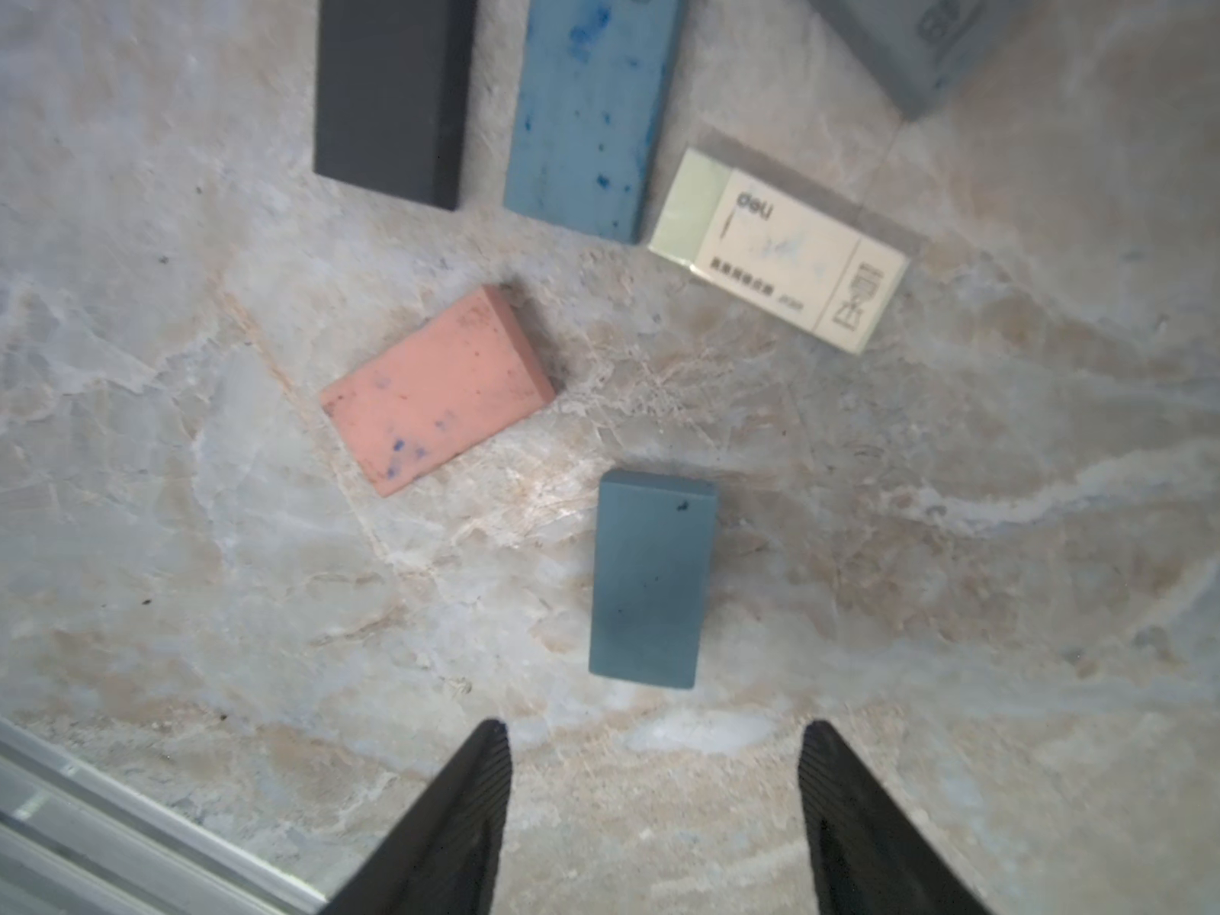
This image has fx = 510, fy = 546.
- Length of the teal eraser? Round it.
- I'd guess 5 centimeters.
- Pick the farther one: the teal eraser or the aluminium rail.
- The aluminium rail is the more distant one.
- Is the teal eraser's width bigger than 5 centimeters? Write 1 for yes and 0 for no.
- 0
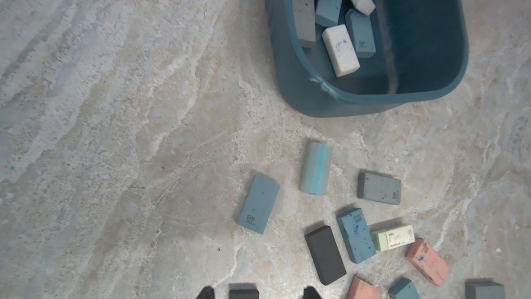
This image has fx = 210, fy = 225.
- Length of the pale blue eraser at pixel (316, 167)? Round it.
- I'd guess 4 centimeters.
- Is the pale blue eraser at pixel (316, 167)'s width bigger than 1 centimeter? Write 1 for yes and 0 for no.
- 1
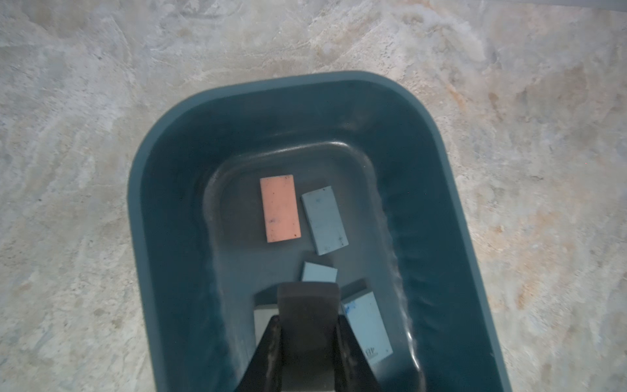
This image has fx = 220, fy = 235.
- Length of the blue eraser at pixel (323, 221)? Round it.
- I'd guess 4 centimeters.
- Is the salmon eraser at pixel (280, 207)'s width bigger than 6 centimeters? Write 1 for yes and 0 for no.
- 0
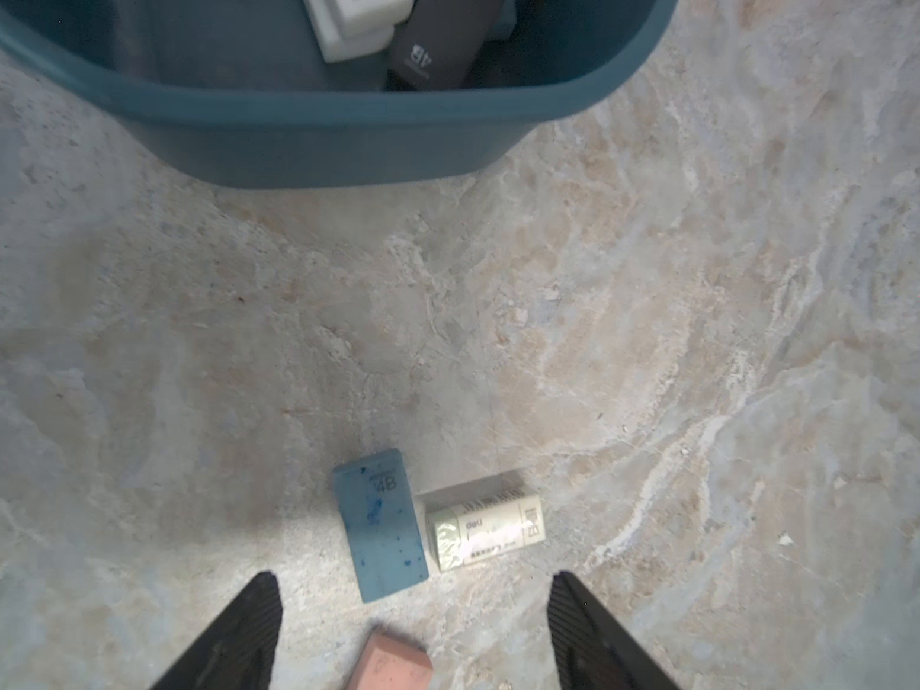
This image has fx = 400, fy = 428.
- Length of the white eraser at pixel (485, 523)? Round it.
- I'd guess 4 centimeters.
